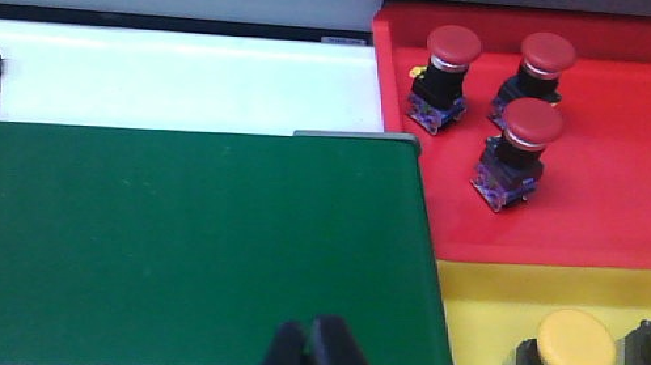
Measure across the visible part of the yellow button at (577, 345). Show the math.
Real span ≈ 3.7 cm
Edge pixels: (539, 353), (612, 338)
Apparent span = √((612 - 539)² + (353 - 338)²) = 75 px
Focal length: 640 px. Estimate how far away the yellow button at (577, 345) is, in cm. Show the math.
Distance from the camera = focal length × real span / apparent span = 640 × 3.7 / 75 = 31.6 cm
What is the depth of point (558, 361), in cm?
30.6
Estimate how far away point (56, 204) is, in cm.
34.6
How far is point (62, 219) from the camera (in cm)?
34.2
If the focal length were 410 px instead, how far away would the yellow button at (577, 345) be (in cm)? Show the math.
Distance from the camera = focal length × real span / apparent span = 410 × 3.7 / 75 = 20.2 cm
